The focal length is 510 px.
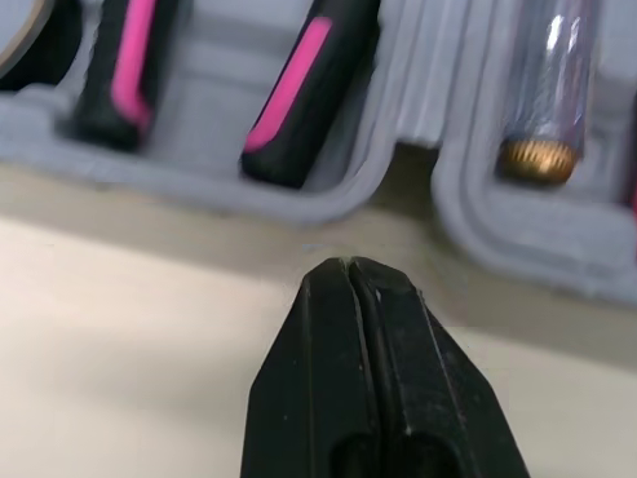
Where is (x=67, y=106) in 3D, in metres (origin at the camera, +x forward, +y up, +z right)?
(0.093, 0.025, -0.047)

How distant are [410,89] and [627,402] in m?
0.073

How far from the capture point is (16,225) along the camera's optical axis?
4.04 inches

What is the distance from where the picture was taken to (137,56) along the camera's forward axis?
93 millimetres

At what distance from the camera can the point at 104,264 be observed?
4.02 inches

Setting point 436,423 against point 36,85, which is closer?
point 436,423

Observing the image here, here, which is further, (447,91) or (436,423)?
(447,91)

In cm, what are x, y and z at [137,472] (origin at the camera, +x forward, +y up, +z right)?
(9.7, -4.5, -3.5)

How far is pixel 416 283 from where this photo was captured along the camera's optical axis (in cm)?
10.2

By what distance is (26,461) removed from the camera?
9.7cm

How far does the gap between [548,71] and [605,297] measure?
0.043 m

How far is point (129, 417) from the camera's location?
9.8cm

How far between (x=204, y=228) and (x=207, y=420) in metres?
0.038

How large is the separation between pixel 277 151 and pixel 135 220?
0.035 m

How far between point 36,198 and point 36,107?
0.022 meters

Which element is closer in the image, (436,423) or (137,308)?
(436,423)

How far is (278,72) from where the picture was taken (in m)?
0.104

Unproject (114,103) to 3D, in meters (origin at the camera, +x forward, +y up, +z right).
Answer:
(0.092, 0.025, -0.038)

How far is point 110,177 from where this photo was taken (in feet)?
0.290

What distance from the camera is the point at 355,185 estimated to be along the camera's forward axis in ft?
0.284

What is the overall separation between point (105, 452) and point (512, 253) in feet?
0.274
